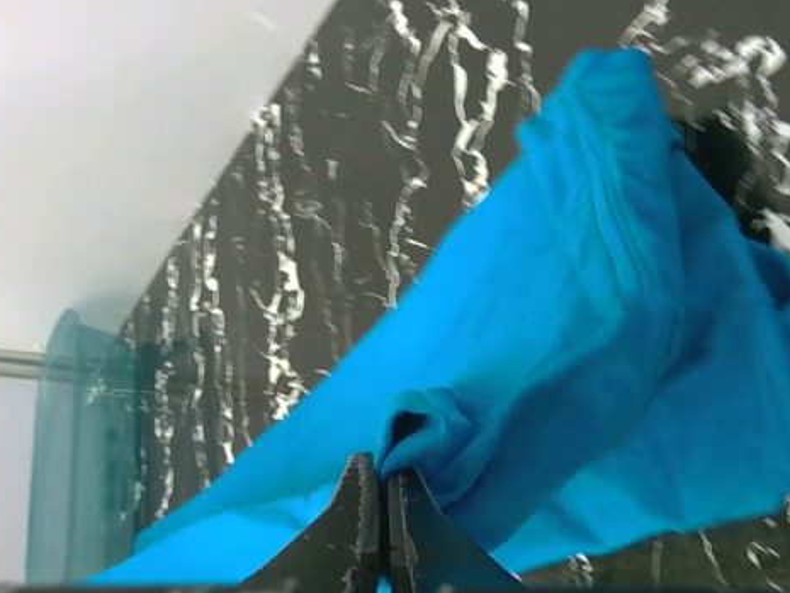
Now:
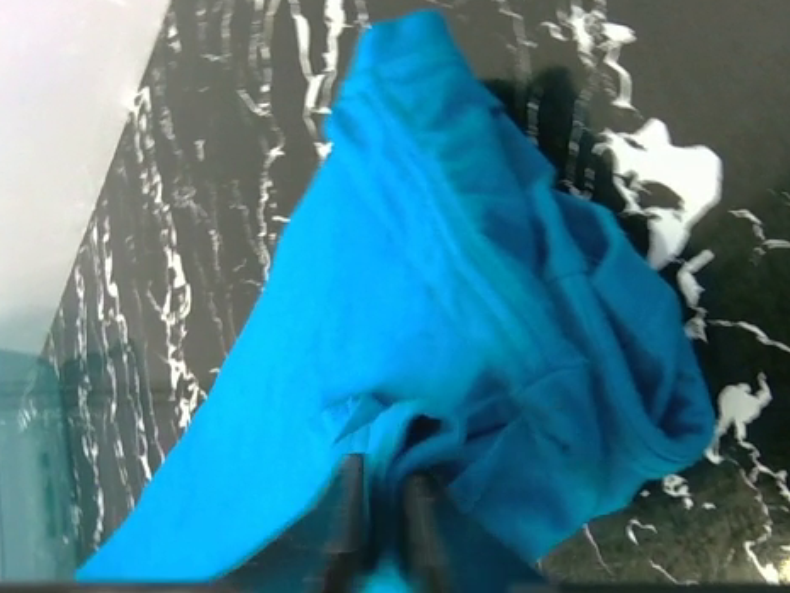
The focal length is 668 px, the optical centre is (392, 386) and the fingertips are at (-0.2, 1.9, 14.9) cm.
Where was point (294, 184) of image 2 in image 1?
[436, 214]
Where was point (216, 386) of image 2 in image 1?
[321, 386]
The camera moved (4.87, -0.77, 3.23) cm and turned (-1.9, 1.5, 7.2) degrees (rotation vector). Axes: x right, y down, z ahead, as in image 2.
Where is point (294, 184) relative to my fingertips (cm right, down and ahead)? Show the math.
Match in image 1: (436, 214)
Lens distortion: small
Corrected for the turn = (436, 214) rotated by (1.9, -1.5, -7.2) degrees = (395, 187)
Parallax in x = 395 − 294 = 101 px
Pixels from centre = 395 − 392 = 3 px
Depth = (focal length × move right − pixels from centre × move ahead) / parallax = (668 × 4.87 − 3 × 3.23) / 101 = (3253.16 − 9.69) / 101 = 3243.47 / 101 = 32.1 cm
Right of the camera = (x − centre x) × depth / focal length = (294 − 392) × 32.1 / 668 = -4.7 cm
Down from the camera = (y − centre y) × depth / focal length = (184 − 386) × 32.1 / 668 = -9.7 cm
Offset = (right, down, depth) − fingertips = (-4.7, -9.7, 32.1) − (-0.2, 1.9, 14.9) = (-4.5, -11.6, 17.2) cm
Between the fingers? no
